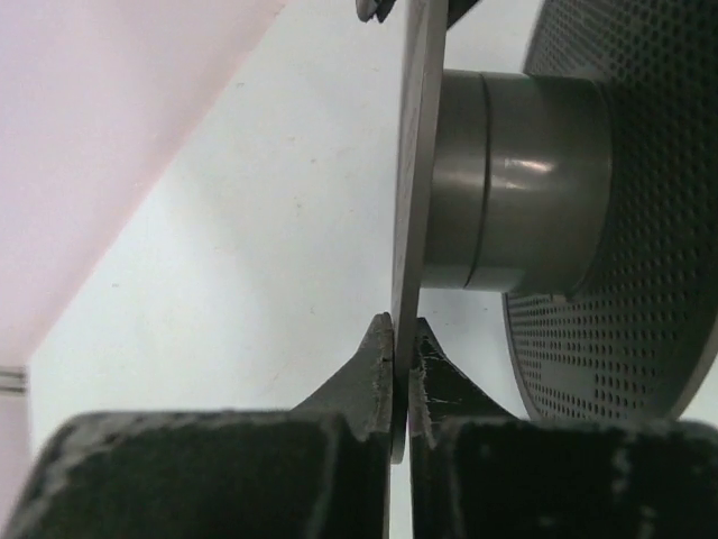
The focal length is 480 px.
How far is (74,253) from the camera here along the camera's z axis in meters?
0.718

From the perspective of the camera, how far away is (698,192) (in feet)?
0.344

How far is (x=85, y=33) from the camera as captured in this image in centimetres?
57.4

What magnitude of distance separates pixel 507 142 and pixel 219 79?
59.7cm

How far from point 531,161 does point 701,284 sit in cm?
6.3

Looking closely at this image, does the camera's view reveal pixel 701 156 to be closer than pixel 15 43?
Yes

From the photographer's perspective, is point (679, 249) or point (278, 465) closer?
point (278, 465)

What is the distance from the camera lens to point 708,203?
0.102 metres

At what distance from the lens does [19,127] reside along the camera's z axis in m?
0.602

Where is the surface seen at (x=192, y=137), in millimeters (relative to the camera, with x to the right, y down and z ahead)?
(-221, -176, 672)

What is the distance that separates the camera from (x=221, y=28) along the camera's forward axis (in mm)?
627

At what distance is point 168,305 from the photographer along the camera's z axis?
1.876ft

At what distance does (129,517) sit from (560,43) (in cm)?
20.4

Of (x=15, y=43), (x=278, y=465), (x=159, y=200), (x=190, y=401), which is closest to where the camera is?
(x=278, y=465)

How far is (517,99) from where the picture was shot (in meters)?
0.153

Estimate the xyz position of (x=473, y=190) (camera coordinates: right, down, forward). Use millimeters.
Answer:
(37, -25, 150)

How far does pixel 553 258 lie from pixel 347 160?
31.8 cm
